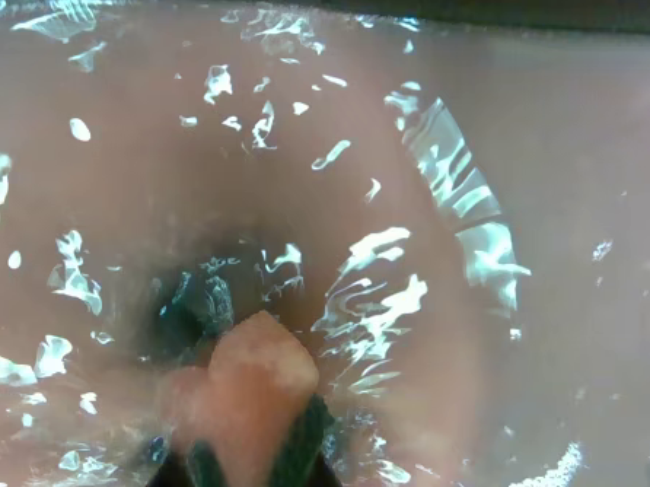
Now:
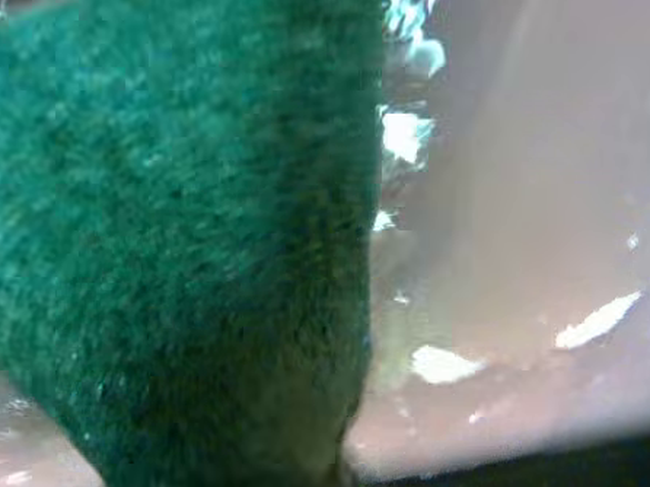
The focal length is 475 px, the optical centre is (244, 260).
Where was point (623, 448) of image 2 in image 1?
out of view
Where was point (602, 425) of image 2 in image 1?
out of view
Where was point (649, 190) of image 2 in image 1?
[601, 440]
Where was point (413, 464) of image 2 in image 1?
out of view
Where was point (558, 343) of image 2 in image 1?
out of view
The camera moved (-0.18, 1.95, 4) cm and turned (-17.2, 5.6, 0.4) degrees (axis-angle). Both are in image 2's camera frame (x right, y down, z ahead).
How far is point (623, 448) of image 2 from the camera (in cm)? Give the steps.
Same point in image 1: out of view, so can't triangulate
Depth ≈ 14.0 cm
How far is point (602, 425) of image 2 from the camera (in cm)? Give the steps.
Same point in image 1: out of view, so can't triangulate
Depth ≈ 13.5 cm
